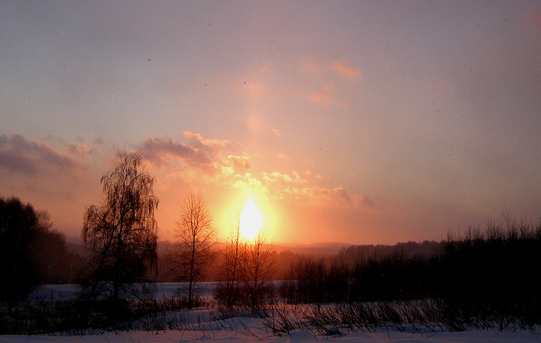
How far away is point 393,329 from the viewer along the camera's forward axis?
866 cm

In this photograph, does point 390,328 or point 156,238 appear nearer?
point 390,328

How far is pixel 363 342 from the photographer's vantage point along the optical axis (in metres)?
6.30

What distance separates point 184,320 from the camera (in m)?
18.9

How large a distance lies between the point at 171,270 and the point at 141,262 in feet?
29.6

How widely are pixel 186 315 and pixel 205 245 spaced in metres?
9.05

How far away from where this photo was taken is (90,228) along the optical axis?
2053 centimetres

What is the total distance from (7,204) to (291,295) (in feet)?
110

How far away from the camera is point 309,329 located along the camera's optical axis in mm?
8796

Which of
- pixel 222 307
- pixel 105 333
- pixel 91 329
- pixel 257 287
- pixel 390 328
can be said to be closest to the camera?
pixel 390 328

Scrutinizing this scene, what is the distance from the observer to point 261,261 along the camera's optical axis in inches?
1366

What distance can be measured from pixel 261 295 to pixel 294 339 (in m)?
26.3

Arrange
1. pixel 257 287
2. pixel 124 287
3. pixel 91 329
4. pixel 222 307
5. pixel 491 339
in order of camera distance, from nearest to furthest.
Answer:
1. pixel 491 339
2. pixel 91 329
3. pixel 124 287
4. pixel 222 307
5. pixel 257 287

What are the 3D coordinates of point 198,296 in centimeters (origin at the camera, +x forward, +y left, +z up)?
(3720, 701, -1200)

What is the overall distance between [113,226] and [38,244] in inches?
1514

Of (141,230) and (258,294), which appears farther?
(258,294)

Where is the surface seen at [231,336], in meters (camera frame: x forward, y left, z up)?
(8.19, 0.83, -3.46)

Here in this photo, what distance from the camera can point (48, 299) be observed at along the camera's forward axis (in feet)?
125

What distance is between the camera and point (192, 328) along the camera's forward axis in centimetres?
1217

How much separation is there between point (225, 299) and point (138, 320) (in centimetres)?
1458

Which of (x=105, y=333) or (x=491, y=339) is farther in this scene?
(x=105, y=333)

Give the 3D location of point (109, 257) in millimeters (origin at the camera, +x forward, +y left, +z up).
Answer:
(20430, 8683, -4671)

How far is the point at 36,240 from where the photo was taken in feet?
159
